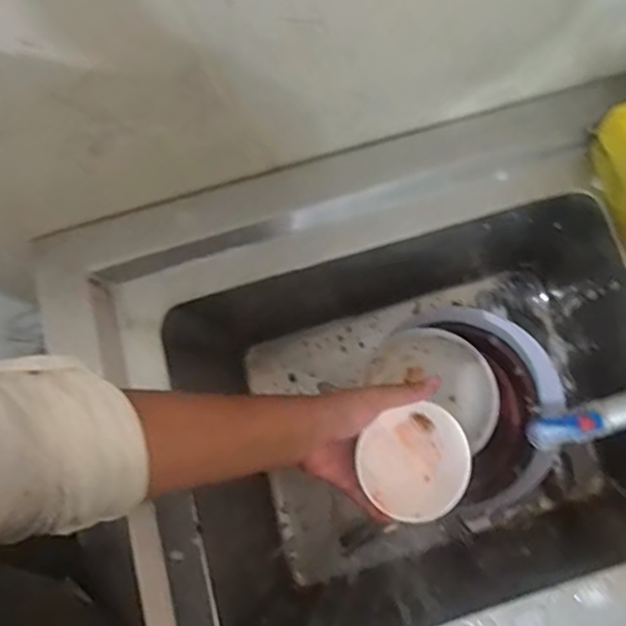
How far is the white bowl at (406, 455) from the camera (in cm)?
51.7
